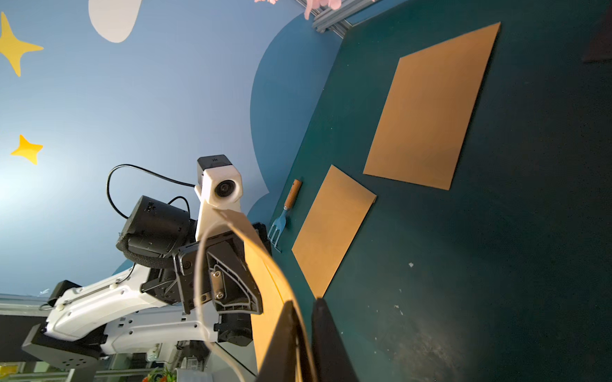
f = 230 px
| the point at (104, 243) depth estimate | 65.9 centimetres |
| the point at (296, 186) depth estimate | 67.8 centimetres |
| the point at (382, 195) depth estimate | 42.6 centimetres |
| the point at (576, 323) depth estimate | 21.2 centimetres |
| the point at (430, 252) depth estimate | 32.8 centimetres |
